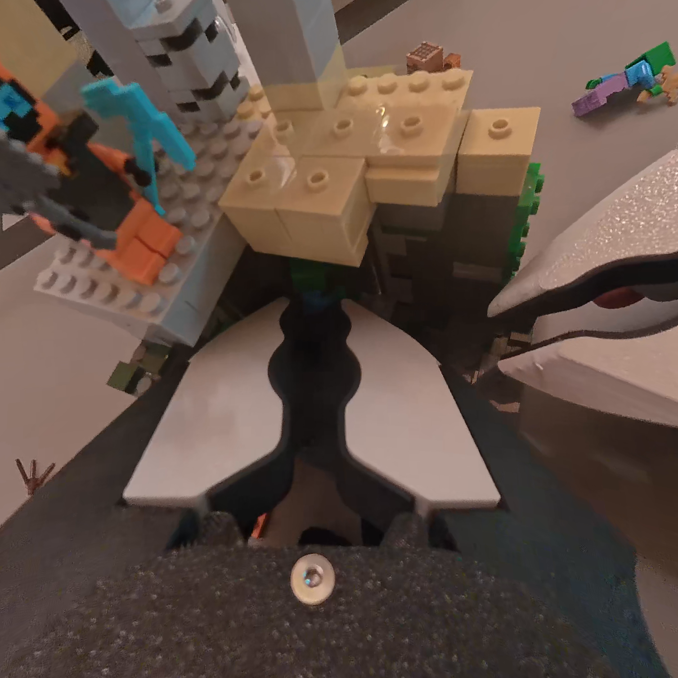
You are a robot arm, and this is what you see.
Question: So is the surface at [551, 112] further from the camera than 480 mm, would you say? True or false?
Answer: False

Question: what is distance between the surface at [416, 443] and the surface at [617, 244]
Give it in millimetres.
Answer: It comes to 68 mm.

Question: If you stretched a string from the surface at [551, 112] straight to the surface at [589, 60], how long would it be (millimetres)?
Answer: 44 mm

Question: i need the depth for the surface at [617, 244]
Give it in millimetres.
Answer: The depth is 89 mm.

